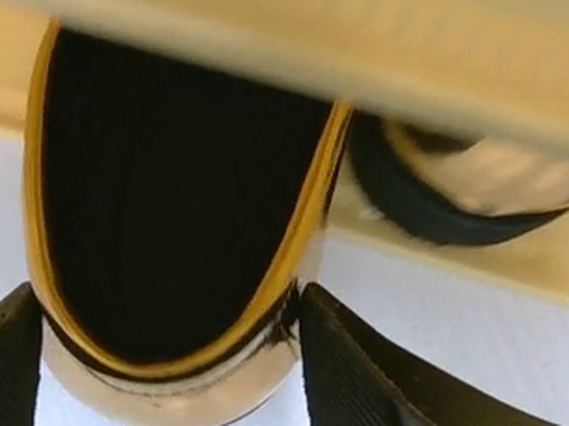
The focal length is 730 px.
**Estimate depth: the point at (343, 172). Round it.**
24 cm.

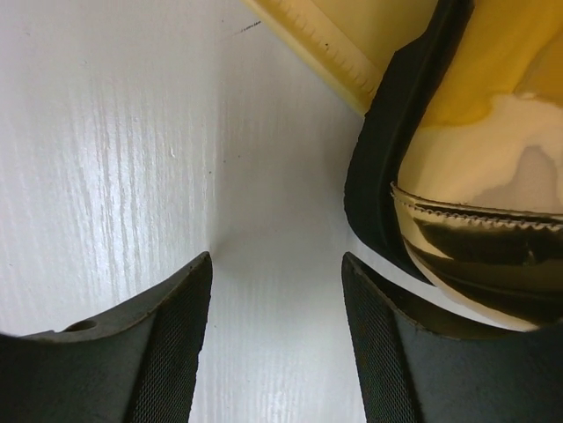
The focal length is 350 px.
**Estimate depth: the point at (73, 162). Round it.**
14 cm.

